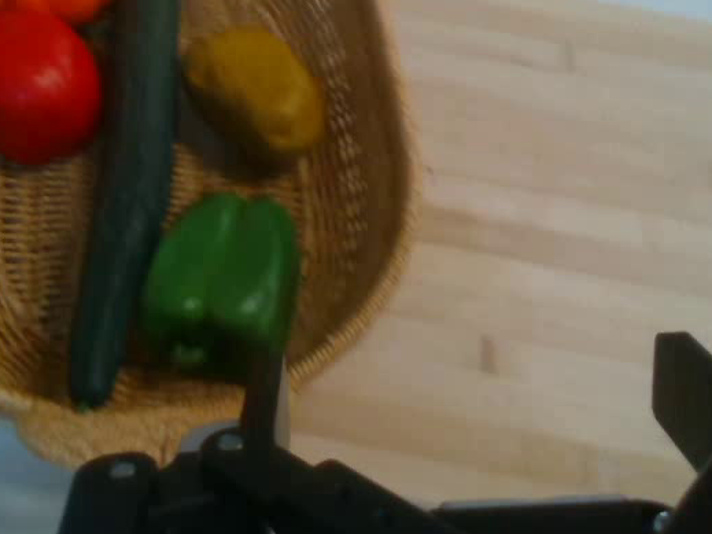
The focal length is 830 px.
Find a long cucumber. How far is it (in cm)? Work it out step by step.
Location: (128, 155)
Edges: (101, 152), (174, 161)
Size in the image = √((174 − 101)² + (161 − 152)²) = 74 px
True size ≈ 3.7 cm
Distance = focal length × true size / size in the image = 830 × 3.7 / 74 = 41.5 cm
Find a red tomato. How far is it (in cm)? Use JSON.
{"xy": [24, 84], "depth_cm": 41.4}
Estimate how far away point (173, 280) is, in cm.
37.9
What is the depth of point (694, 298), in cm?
47.9
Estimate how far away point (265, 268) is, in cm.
38.7
